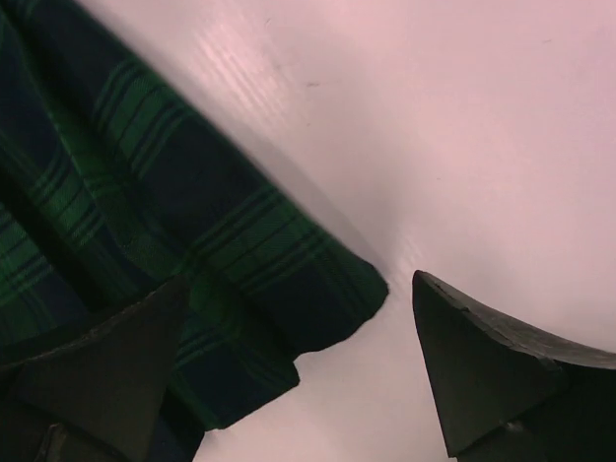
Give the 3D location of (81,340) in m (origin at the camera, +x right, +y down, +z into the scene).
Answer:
(-0.050, 0.024, 0.085)

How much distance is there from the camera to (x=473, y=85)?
0.194 m

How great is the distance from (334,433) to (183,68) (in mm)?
221

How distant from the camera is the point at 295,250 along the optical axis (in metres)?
0.206

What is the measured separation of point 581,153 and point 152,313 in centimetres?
21.5

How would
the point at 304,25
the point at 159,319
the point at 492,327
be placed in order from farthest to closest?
the point at 304,25
the point at 159,319
the point at 492,327

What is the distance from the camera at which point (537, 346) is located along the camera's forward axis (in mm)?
77

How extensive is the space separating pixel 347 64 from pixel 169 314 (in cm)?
14.4

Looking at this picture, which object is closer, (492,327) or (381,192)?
(492,327)

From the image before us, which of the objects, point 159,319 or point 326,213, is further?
point 326,213

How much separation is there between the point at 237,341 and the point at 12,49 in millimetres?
186

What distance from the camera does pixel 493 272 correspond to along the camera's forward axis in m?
0.210

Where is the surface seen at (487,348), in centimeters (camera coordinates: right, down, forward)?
(4.0, 2.6, 8.5)

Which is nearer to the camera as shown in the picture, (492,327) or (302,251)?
(492,327)

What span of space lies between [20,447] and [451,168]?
0.196 metres

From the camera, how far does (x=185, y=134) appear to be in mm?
196

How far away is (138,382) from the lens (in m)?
0.107

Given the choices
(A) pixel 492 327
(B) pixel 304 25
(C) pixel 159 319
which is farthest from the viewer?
(B) pixel 304 25

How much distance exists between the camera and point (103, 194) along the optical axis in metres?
0.199

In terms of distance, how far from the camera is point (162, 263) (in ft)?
0.674

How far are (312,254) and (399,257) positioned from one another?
1.86 inches

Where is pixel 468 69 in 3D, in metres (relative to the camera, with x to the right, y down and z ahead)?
(0.080, -0.081, 0.193)

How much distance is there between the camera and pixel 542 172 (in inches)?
7.88
